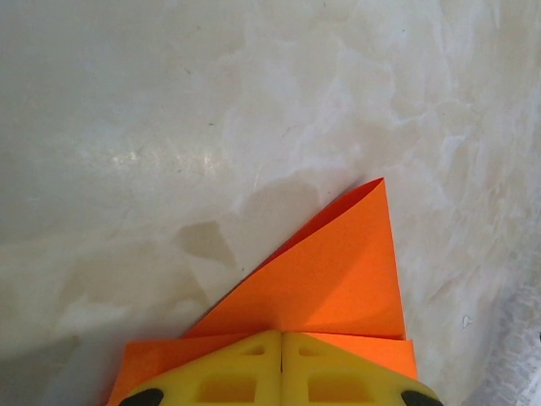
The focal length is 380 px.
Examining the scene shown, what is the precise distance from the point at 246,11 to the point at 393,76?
5.5cm

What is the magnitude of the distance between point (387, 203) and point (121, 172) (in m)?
0.07

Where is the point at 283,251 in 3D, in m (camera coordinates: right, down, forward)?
(0.003, 0.011, 0.089)

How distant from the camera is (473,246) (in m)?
0.18

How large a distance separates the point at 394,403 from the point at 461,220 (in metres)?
0.13

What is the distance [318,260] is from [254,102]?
0.04 meters

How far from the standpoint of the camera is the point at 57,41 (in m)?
0.05

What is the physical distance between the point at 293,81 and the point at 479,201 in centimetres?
13.6

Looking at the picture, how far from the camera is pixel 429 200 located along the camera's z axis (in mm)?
141

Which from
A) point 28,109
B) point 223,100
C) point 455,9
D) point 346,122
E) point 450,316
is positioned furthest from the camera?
point 450,316

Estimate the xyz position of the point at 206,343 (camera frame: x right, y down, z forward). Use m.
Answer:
(-0.013, 0.029, 0.078)

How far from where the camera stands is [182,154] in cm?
6.9

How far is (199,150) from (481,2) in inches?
5.32

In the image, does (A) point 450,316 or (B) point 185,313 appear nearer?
(B) point 185,313

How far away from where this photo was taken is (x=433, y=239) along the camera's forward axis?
0.15 meters

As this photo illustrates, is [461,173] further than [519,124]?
No

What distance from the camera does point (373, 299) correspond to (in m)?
0.11

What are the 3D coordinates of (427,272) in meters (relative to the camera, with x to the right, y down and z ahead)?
(0.063, 0.028, 0.151)

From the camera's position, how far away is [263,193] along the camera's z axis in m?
0.08

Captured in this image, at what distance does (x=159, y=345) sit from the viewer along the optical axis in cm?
7.1

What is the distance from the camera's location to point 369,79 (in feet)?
0.34

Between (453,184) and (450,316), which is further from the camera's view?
(450,316)

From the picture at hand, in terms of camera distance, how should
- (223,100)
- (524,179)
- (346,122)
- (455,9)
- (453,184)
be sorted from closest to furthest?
(223,100) < (346,122) < (455,9) < (453,184) < (524,179)
